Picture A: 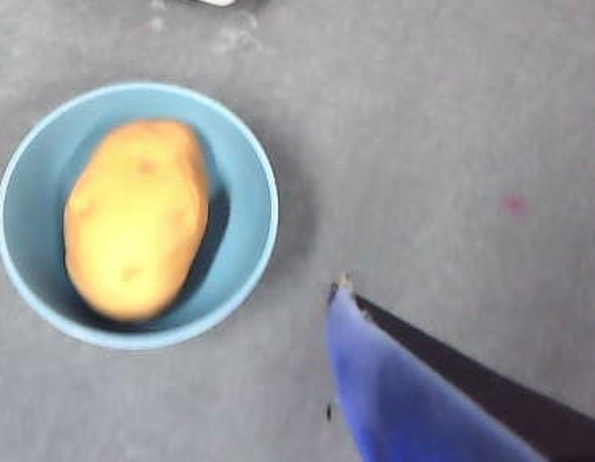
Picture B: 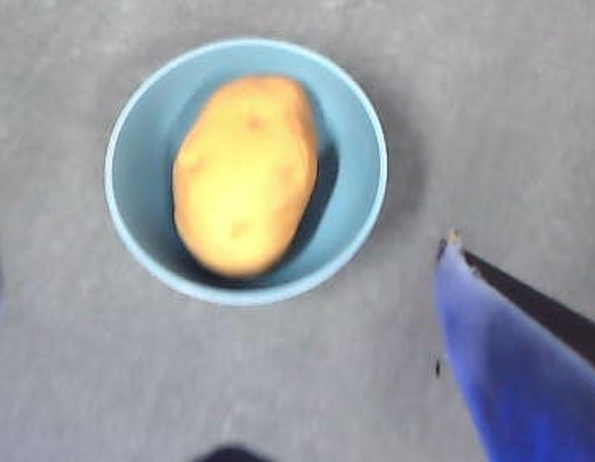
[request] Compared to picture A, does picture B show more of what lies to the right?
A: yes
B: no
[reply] B
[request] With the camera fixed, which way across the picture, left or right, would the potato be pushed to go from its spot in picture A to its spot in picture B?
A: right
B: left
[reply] A
